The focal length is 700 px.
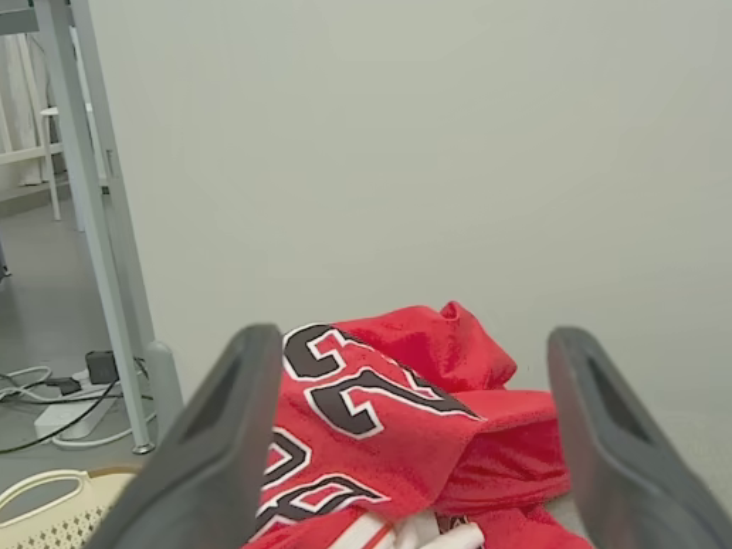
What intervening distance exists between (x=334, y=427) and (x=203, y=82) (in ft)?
2.041

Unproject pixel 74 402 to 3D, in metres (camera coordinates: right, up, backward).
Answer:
(-0.549, -0.244, -1.366)

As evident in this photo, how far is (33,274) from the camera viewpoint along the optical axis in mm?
2238

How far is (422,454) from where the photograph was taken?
11.66 inches

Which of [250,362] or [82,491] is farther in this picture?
[82,491]

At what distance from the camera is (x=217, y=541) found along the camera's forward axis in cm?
7.9

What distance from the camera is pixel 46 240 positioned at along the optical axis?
264.8 cm

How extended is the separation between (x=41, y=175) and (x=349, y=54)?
304.4 cm

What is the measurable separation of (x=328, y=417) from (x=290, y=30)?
0.568m

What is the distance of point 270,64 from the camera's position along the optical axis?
0.791 m

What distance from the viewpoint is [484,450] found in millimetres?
325

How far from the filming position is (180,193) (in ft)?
2.937

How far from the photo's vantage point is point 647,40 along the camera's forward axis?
630mm

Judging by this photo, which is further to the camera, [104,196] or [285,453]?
[104,196]

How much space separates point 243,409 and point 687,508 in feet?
0.172

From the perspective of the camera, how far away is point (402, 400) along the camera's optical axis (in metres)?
0.302

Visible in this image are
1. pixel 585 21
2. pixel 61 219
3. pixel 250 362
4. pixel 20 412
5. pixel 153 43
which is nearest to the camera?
pixel 250 362

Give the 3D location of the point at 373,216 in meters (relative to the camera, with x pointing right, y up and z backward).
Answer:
(0.011, 0.066, -0.799)

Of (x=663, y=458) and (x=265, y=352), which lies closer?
(x=663, y=458)

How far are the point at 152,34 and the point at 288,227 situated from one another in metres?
0.271

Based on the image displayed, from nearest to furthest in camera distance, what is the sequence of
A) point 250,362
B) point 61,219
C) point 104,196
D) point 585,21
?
1. point 250,362
2. point 585,21
3. point 104,196
4. point 61,219

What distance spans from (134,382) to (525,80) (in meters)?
0.797

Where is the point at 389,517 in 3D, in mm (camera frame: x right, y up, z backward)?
(11, -106, -298)
